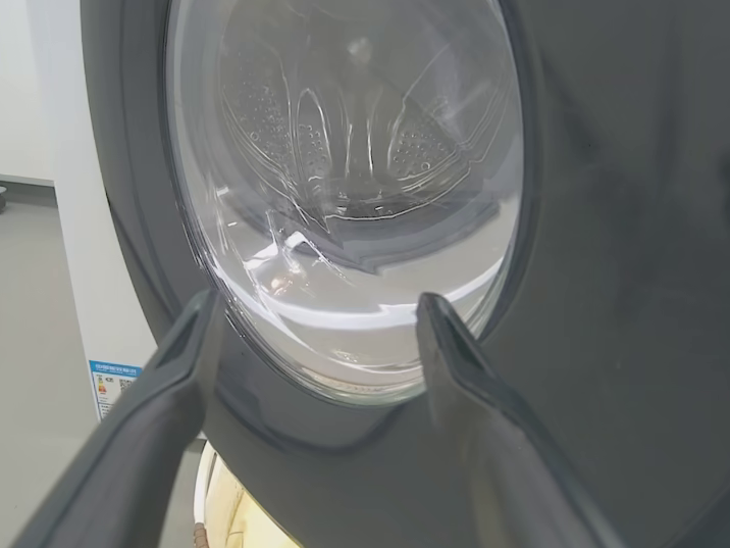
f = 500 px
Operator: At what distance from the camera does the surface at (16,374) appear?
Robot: 70.4 centimetres
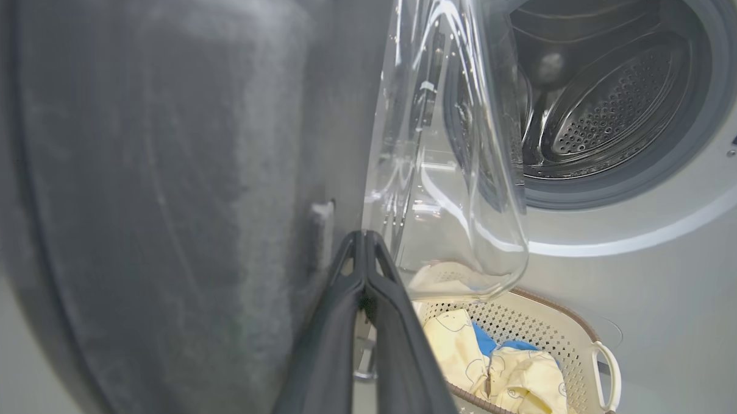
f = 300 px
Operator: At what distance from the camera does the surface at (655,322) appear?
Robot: 47.6 centimetres
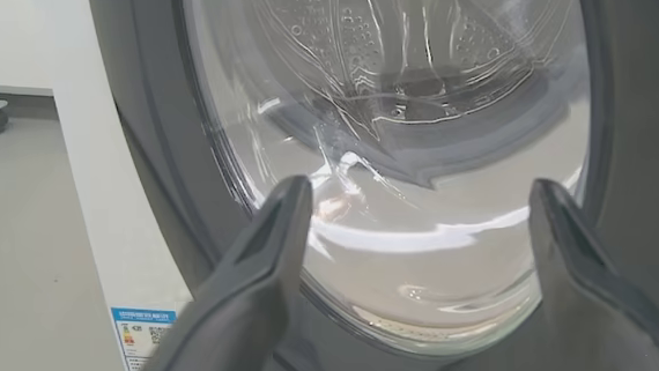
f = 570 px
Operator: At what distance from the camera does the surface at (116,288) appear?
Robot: 59.5 centimetres
